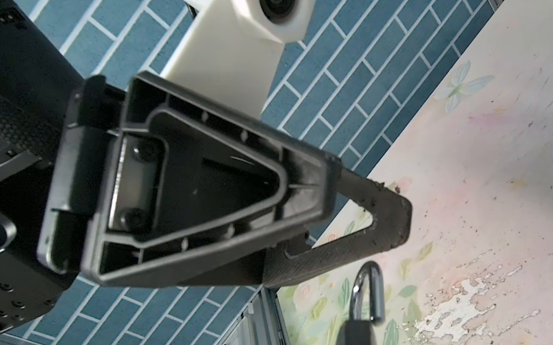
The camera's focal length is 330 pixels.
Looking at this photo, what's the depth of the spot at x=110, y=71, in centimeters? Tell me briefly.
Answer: The camera is separated from the spot at x=110, y=71 by 57.1 cm.
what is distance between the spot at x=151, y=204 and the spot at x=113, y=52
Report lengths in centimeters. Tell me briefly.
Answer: From the spot at x=151, y=204 to the spot at x=113, y=52 it is 51.0 cm.
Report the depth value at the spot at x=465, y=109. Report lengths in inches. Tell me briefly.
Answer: Looking through the camera, the spot at x=465, y=109 is about 19.2 in away.
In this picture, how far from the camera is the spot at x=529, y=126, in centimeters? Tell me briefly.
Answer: From the lens, the spot at x=529, y=126 is about 36.3 cm away.
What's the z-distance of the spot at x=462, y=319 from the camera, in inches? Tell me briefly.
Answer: The camera is separated from the spot at x=462, y=319 by 11.6 in.
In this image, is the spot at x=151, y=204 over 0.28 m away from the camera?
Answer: no
